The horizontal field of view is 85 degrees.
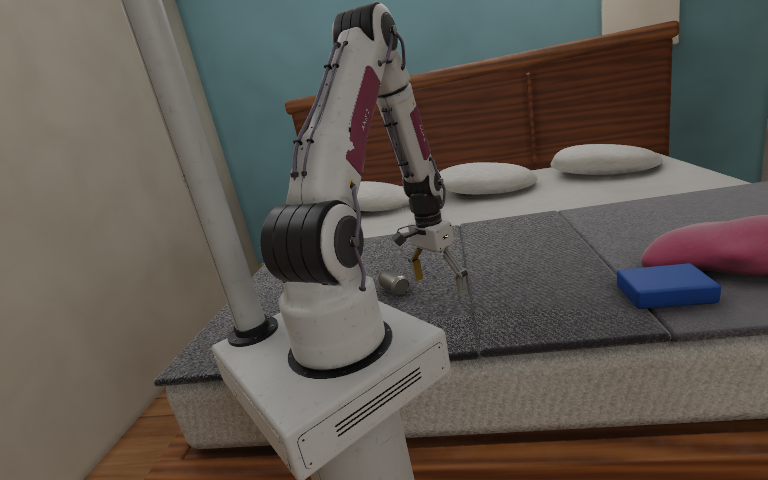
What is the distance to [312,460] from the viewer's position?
524 millimetres

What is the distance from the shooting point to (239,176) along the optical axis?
3190 millimetres

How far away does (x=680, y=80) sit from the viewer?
261.9 centimetres

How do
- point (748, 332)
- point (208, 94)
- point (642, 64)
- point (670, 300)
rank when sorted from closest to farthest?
1. point (748, 332)
2. point (670, 300)
3. point (642, 64)
4. point (208, 94)

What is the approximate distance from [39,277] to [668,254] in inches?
86.31

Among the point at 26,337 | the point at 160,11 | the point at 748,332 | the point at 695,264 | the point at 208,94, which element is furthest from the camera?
the point at 208,94

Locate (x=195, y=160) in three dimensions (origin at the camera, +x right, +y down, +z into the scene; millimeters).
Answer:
(-282, -119, 626)

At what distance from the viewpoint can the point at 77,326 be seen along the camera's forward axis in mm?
1784

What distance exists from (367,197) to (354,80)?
1.592 meters

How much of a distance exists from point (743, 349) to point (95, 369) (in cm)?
227.3

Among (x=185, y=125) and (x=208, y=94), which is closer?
(x=185, y=125)

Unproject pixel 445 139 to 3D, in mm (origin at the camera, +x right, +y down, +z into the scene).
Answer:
(392, -640, 2661)

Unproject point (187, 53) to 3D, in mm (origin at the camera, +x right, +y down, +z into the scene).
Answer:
(-1345, -1277, 2860)

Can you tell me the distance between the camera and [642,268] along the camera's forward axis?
1081 mm

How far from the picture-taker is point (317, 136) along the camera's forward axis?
596 millimetres

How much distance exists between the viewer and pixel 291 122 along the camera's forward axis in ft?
9.840

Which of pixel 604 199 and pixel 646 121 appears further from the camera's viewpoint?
pixel 646 121

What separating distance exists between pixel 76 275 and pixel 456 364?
171.6cm

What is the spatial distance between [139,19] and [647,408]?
1230mm

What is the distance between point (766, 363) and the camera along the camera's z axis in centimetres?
89.2

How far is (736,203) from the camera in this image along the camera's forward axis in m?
1.486

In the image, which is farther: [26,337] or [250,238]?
[250,238]

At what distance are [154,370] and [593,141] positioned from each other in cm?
281.8
